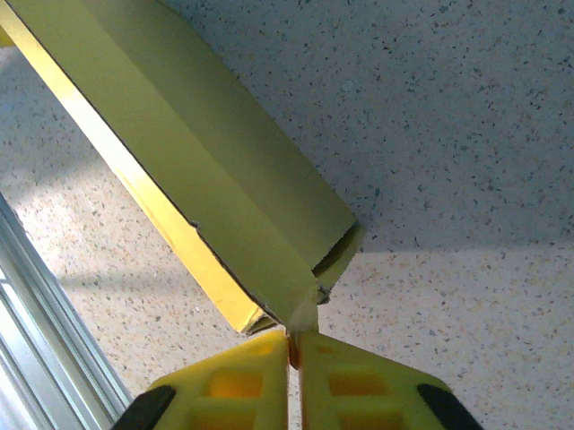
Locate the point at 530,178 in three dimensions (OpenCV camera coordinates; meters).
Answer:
(0.144, -0.024, 0.206)

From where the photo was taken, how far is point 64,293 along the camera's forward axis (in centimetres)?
29.6

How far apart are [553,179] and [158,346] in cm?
29.6

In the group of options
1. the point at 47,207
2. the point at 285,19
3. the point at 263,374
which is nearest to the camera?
the point at 263,374

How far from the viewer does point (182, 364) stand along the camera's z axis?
0.891 feet

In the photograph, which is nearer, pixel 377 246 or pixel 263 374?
pixel 263 374

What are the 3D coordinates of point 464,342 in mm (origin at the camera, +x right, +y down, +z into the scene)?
(111, 79, 221)

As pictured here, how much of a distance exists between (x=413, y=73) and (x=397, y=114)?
0.027 metres

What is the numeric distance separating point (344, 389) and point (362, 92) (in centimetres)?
19.8

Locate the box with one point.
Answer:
(206, 162)

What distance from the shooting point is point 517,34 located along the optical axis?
8.02 inches

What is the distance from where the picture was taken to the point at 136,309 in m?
0.279

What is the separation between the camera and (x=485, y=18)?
0.680ft

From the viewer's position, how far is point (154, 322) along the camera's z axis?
276 millimetres

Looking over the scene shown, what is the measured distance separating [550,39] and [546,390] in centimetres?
20.7

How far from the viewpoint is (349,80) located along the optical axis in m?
0.229

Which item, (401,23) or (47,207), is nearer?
(401,23)

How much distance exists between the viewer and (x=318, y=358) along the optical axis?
0.073m
